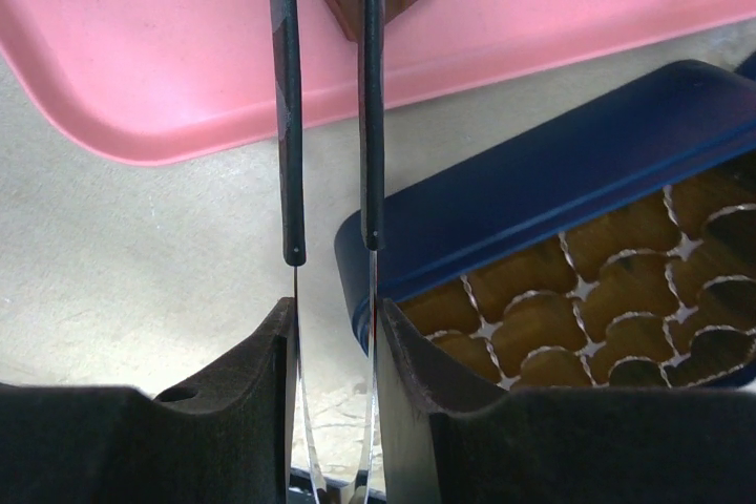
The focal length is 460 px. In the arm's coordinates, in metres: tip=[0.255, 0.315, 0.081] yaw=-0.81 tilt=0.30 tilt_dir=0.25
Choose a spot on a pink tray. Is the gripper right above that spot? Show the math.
Pink tray: pixel (143, 74)
Going straight down, the gripper lands at: (315, 203)
Error right in the image ≈ -0.059 m
Error up in the image ≈ 0.060 m
Image right, in the arm's axes = (cos(yaw), sin(yaw)) = (cos(-0.81), sin(-0.81)) = (0.689, -0.724)
Image up, in the arm's axes = (-sin(yaw), cos(yaw)) = (0.724, 0.689)
Move = error right × image right + error up × image up = -0.059 × (0.689, -0.724) + 0.060 × (0.724, 0.689) = (0.003, 0.084) m
New position = tip + move = (0.255, 0.315) + (0.003, 0.084) = (0.258, 0.399) m
Distance to move = √(0.003² + 0.084²) = 0.084 m
Lined up (within 0.02 m)? 0.084 ≥ 0.02, so no
